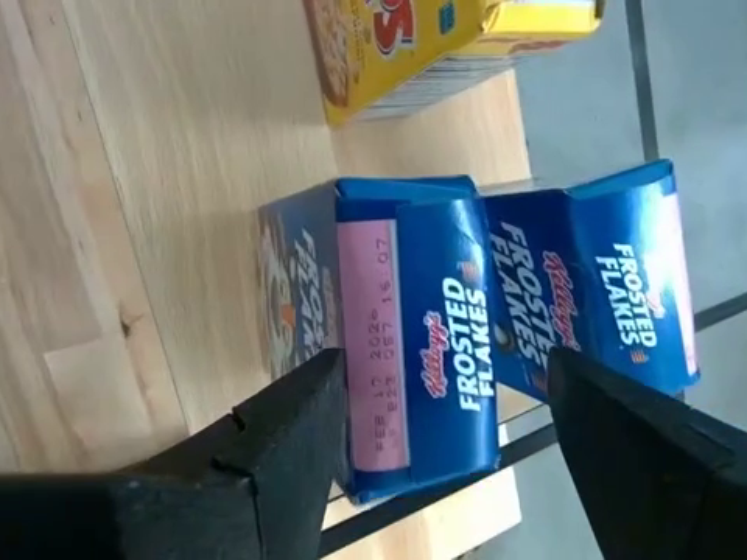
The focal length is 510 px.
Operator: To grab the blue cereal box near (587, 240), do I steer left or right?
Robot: right
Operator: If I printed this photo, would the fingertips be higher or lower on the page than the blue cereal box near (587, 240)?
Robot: lower
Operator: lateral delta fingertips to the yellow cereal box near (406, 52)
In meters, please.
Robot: 0.010 m to the left
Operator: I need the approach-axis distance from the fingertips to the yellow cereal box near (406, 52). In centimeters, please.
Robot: about 6.8 cm
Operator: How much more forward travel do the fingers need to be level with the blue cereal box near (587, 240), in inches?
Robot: about 1.4 in
